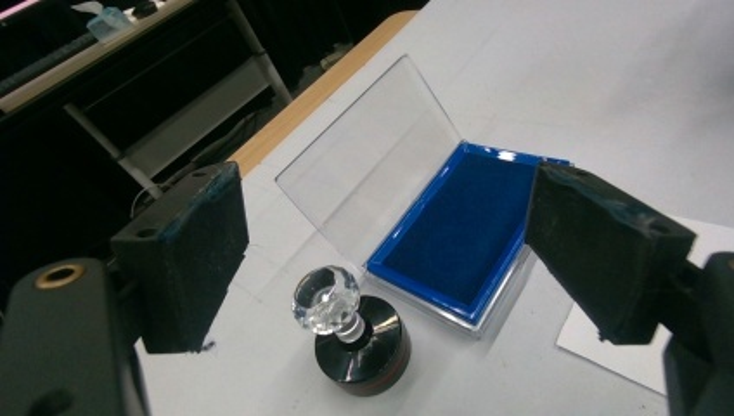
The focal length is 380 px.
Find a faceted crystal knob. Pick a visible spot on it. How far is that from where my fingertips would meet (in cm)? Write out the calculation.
Where the fingertips would meet: pixel (384, 192), depth: about 10.8 cm
Faceted crystal knob: pixel (328, 290), depth: about 17.7 cm
Ahead = object depth - fingertip depth = 17.7 - 10.8 = 6.9 cm
Right of the fingertips: about -2.3 cm
Down from the fingertips: about 4.3 cm
Straight-line distance = sqrt(ahead^2 + right^2 + down^2) = sqrt(6.9^2 + (-2.3)^2 + 4.3^2) = 8.4 cm
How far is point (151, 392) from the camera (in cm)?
26.0
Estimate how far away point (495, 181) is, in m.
0.265
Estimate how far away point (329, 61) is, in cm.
213.7
